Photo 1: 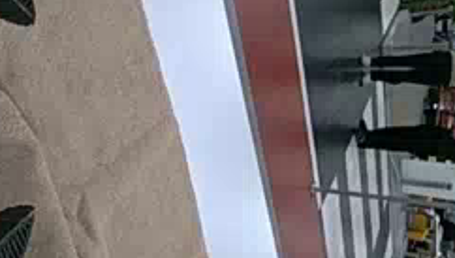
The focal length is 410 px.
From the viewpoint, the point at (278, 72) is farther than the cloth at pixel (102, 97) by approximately 2.5m.
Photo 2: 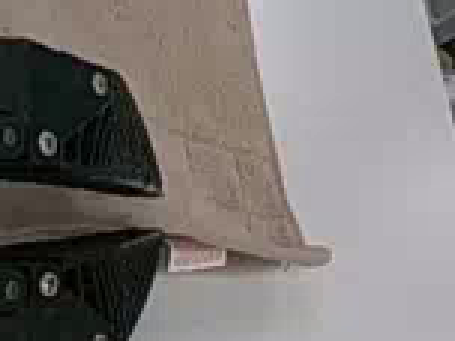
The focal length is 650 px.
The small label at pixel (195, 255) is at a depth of 0.3m.
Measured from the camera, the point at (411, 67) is 0.5m away.
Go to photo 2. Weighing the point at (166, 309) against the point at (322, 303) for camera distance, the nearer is the point at (166, 309).
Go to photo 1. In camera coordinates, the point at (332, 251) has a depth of 4.2m.
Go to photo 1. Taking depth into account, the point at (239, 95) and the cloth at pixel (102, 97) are 0.3m apart.
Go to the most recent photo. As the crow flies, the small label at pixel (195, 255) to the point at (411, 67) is 0.3m.
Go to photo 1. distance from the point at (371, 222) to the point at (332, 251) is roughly 1.8m
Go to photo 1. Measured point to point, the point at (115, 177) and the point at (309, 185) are 3.3m apart.
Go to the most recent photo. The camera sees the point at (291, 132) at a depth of 0.4m.
